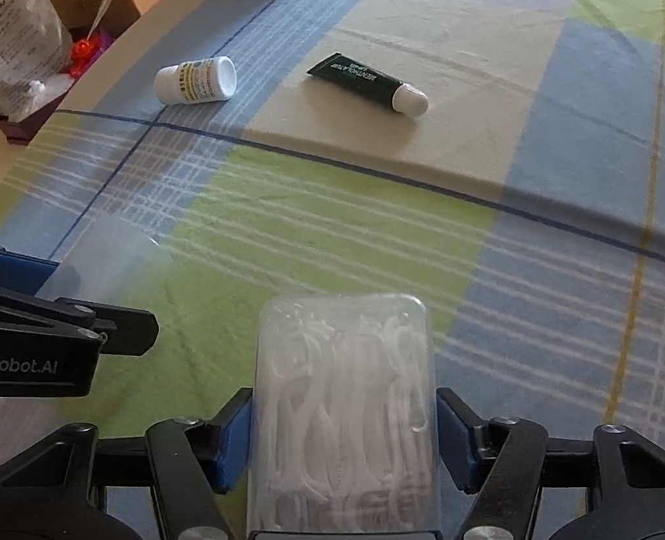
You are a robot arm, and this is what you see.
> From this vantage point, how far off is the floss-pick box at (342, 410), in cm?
12.6 centimeters.
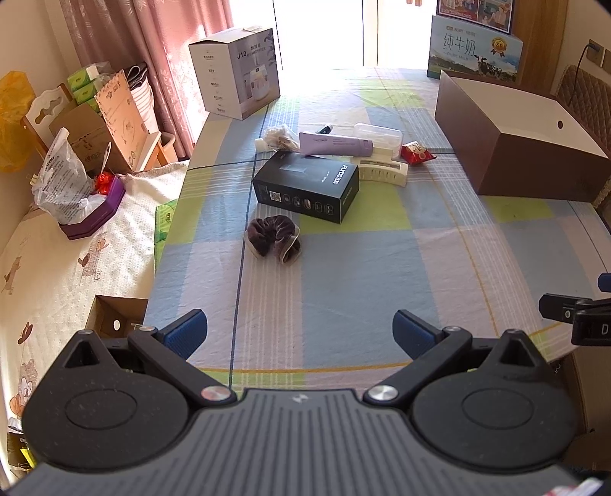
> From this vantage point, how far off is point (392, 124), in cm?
48.3 centimeters.
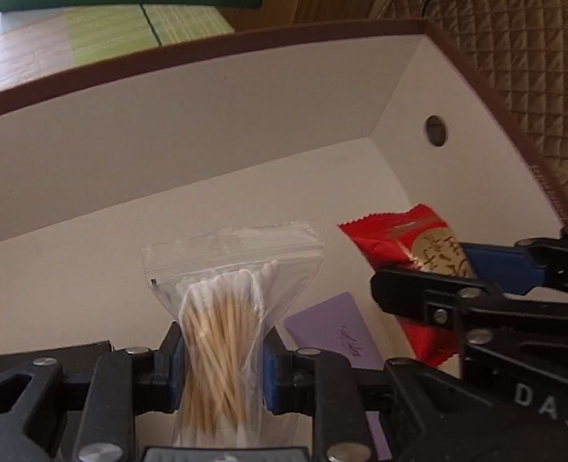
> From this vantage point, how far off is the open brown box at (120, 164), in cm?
20.3 centimeters.
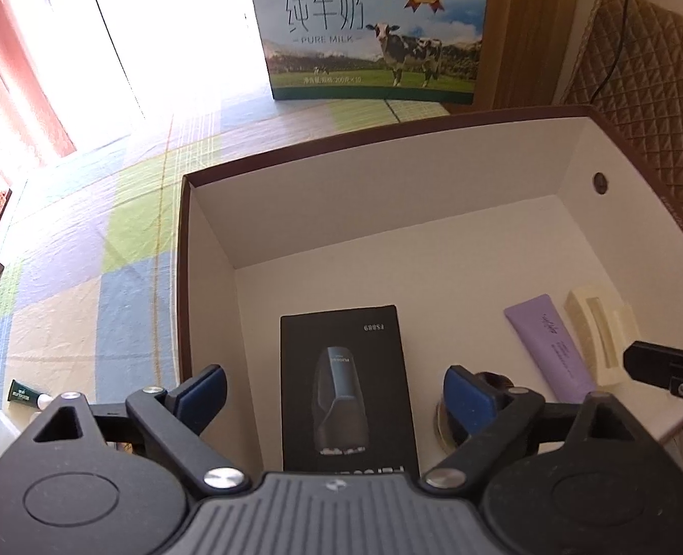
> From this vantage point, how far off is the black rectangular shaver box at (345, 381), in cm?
21.1 centimeters.
